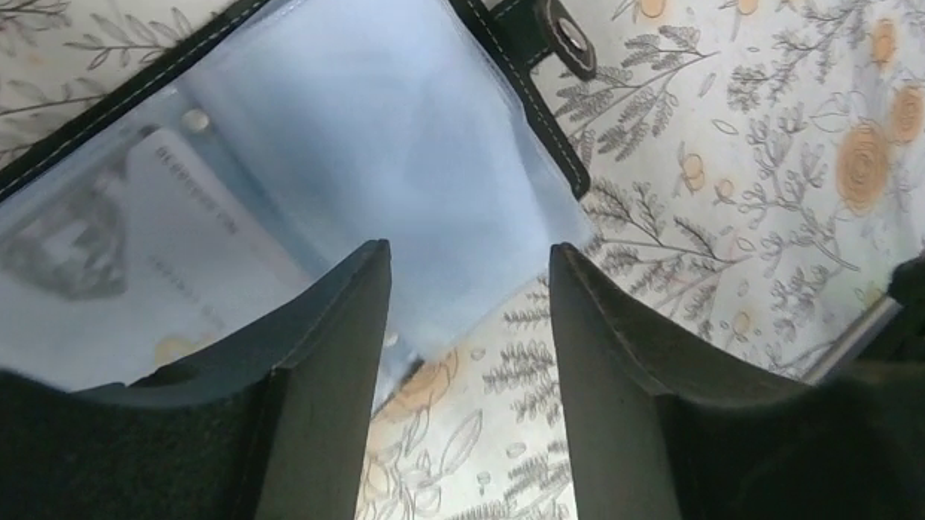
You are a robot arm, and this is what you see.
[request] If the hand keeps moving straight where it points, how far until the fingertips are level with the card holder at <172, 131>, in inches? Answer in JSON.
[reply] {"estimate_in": 0.6}
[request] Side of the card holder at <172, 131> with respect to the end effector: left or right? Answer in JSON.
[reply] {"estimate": "left"}
